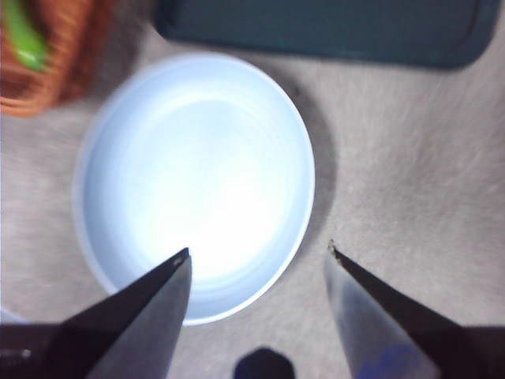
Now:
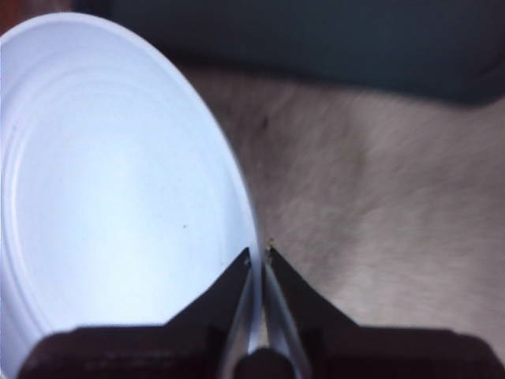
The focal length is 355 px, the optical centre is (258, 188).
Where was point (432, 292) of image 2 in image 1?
[429, 206]
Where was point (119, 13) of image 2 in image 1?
[190, 13]
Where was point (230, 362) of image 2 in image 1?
on the gripper
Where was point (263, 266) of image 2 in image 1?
on the gripper
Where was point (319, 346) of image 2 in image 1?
on the gripper
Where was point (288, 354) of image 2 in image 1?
on the gripper
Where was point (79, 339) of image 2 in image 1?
on the gripper
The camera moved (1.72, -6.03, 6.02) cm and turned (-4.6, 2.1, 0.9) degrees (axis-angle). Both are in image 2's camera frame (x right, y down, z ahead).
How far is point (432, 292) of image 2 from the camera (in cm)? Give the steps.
Match in image 1: (429, 206)
Lens distortion: small
Without the rotation = (429, 206) rotated by (4.6, -2.1, -0.9) degrees = (413, 175)
Disparity in y = 175 − 292 = -117 px
Pixels from centre = 175 − 188 = -13 px
Depth = (focal length × move down − pixels from centre × move ahead) / disparity = (355 × (-6.03) − (-13) × 6.02) / (-117) = (-2140.65 − (-78.26)) / (-117) = -2062.39 / (-117) = 17.6 cm
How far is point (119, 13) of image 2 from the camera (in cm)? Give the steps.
Match in image 1: (190, 13)
Lens distortion: small
Without the rotation = (190, 13) rotated by (4.6, -2.1, -0.9) degrees = (170, -24)
Disparity in x = 170 − 119 = 51 px
Pixels from centre = 170 − 258 = -88 px
Depth = (focal length × move right − pixels from centre × move ahead) / disparity = (355 × 1.72 − (-88) × 6.02) / 51 = (610.6 − (-529.76)) / 51 = 1140.36 / 51 = 22.4 cm
